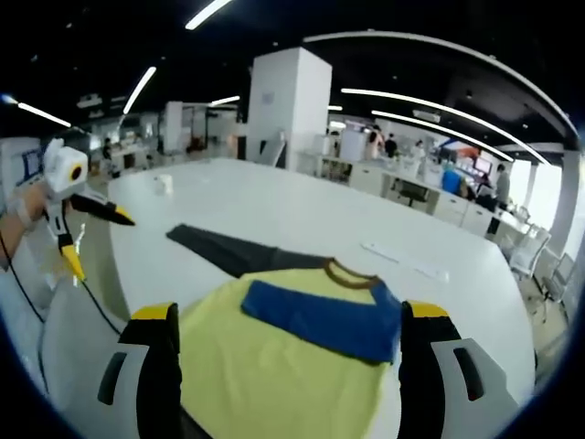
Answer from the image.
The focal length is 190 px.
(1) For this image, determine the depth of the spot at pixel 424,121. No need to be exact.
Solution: Somewhere near 207 inches.
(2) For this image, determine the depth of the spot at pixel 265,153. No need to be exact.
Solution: Somewhere near 70 inches.
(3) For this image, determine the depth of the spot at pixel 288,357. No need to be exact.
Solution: Somewhere near 9 inches.
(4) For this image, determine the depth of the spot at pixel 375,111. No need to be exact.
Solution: Somewhere near 248 inches.
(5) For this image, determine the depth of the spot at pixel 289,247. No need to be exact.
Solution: Somewhere near 20 inches.
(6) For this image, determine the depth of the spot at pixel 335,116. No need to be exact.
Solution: Somewhere near 285 inches.
